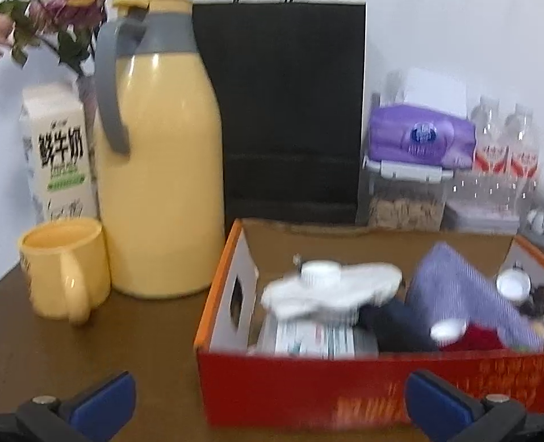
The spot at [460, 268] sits 34.2 centimeters from the camera.
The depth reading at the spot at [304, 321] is 29.1 centimeters.
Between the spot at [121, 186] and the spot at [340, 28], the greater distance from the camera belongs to the spot at [340, 28].
